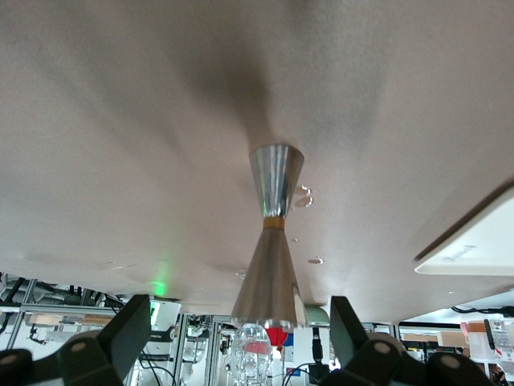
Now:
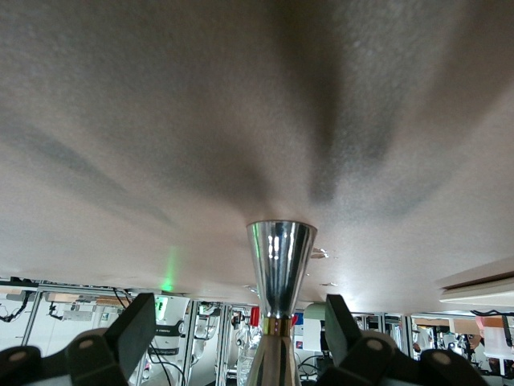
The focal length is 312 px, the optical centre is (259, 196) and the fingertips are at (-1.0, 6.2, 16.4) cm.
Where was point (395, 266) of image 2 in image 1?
[370, 216]
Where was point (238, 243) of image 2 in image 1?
[240, 183]
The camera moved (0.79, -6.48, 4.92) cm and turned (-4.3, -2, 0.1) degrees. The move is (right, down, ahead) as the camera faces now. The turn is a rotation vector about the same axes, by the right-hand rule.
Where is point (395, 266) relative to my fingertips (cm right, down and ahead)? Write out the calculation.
Same point in image 1: (370, 216)
Lens distortion: small
Corrected for the turn = (370, 216) rotated by (4.3, 2, -0.1) degrees = (382, 192)
Parallax in y = 192 - 266 = -74 px
Pixels from centre = 192 - 196 = -4 px
Depth = (focal length · move down - pixels from centre · move ahead) / parallax = (312 · (-6.48) - (-4) · 4.92) / (-74) = (-2021.76 - (-19.68)) / (-74) = -2002.08 / (-74) = 27.1 cm
Right of the camera = (x - centre x) · depth / focal length = (395 - 259) · 27.1 / 312 = 11.8 cm
Down from the camera = (y - centre y) · depth / focal length = (266 - 196) · 27.1 / 312 = 6.1 cm
From the fingertips = (right, down, depth) - fingertips = (11.8, 6.1, 27.1) - (-1.0, 6.2, 16.4) = (12.8, -0.1, 10.7) cm
Would closing now pinch that exact spot? no
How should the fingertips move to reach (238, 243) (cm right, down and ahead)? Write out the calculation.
Same point in image 1: (240, 183)
Lens distortion: small
Corrected for the turn = (240, 183) rotated by (4.3, 2, -0.1) degrees = (251, 159)
Parallax in y = 159 - 243 = -84 px
Pixels from centre = 159 - 196 = -37 px
Depth = (focal length · move down - pixels from centre · move ahead) / parallax = (312 · (-6.48) - (-37) · 4.92) / (-84) = (-2021.76 - (-182.04)) / (-84) = -1839.72 / (-84) = 21.9 cm
Right of the camera = (x - centre x) · depth / focal length = (238 - 259) · 21.9 / 312 = -1.5 cm
Down from the camera = (y - centre y) · depth / focal length = (243 - 196) · 21.9 / 312 = 3.3 cm
From the fingertips = (right, down, depth) - fingertips = (-1.5, 3.3, 21.9) - (-1.0, 6.2, 16.4) = (-0.5, -2.9, 5.5) cm
Would closing now pinch that exact spot? no
